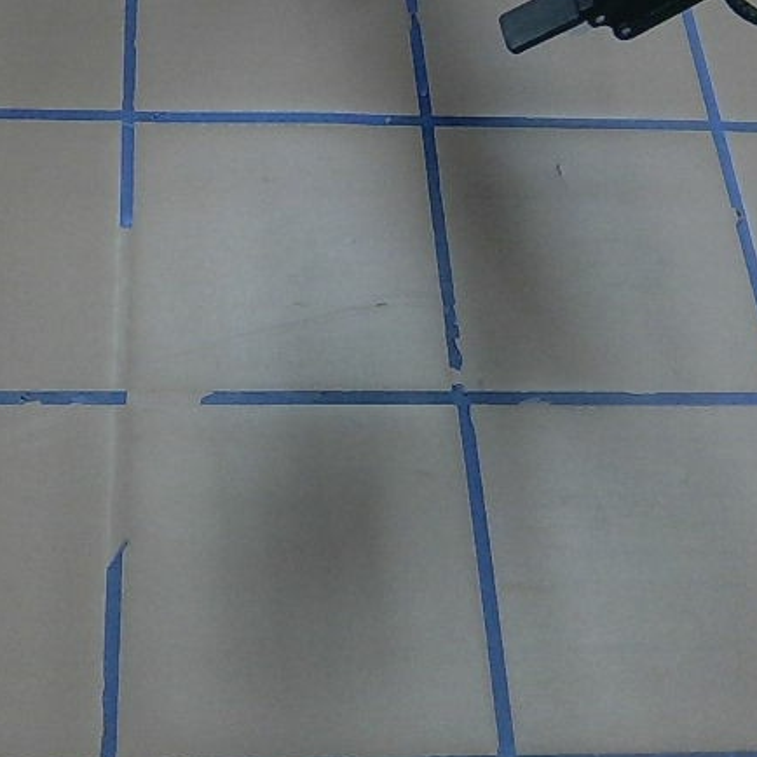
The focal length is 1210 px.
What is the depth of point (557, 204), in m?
0.945
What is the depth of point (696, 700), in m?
0.768
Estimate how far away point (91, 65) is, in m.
0.991
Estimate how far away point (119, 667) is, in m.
0.764
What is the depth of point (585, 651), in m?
0.780
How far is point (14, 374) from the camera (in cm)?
85.8
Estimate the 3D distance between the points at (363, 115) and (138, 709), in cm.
47.9
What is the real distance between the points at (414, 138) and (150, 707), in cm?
47.1
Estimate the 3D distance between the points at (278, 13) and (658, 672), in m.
0.578
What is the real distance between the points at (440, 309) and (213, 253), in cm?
17.3
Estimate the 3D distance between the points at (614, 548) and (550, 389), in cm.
11.7
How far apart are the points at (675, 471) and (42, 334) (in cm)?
45.4
